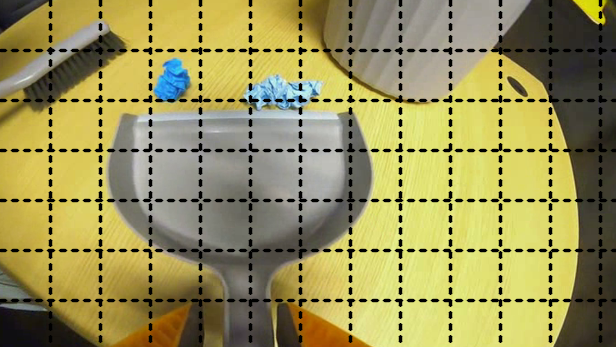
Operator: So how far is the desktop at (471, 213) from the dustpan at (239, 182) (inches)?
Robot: 9.4
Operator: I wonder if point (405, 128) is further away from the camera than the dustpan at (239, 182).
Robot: Yes
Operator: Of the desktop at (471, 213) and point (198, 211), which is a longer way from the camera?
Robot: desktop at (471, 213)
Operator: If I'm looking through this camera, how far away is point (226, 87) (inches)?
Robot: 10.7
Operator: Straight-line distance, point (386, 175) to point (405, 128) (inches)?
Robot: 2.9
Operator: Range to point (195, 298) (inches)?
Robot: 7.0
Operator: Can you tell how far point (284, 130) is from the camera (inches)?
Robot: 9.8
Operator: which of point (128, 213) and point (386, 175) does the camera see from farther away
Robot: point (386, 175)
